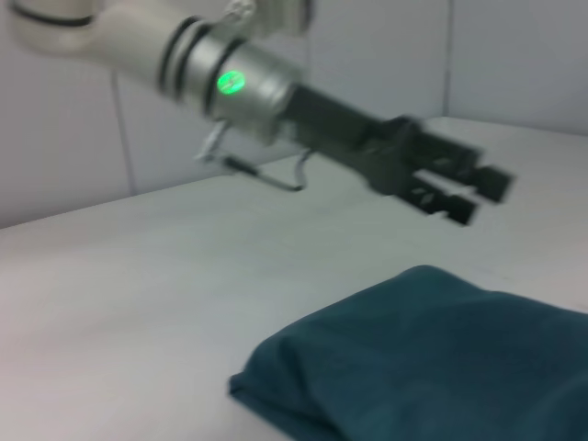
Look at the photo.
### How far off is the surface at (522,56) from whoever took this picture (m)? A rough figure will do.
1.12 m

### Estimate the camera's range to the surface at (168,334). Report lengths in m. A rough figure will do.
0.54 m

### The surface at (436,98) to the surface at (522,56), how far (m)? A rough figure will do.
0.23 m

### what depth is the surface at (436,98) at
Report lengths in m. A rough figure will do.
1.31 m

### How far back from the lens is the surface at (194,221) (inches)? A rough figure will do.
32 in

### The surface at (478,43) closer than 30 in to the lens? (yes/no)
No

